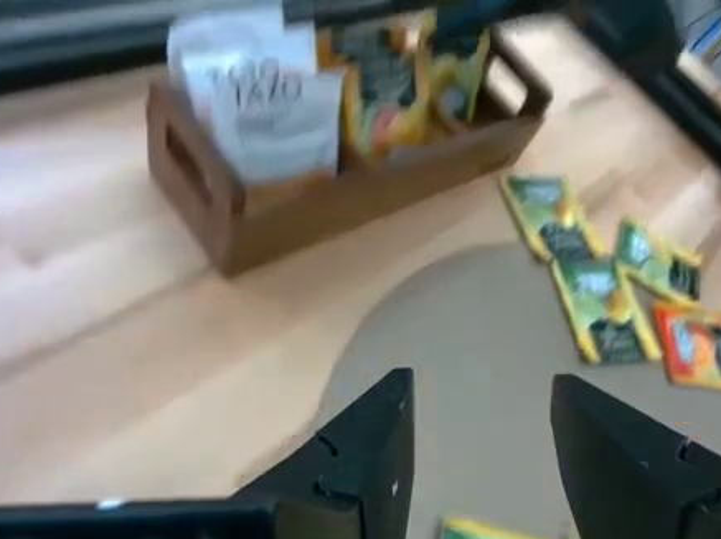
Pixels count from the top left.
**What side-to-side motion aligns the claw with the wooden box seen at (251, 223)?**
Left by 9.9 cm

**Going 10 cm along the direction the fingers point: short of the wooden box still?**
Yes

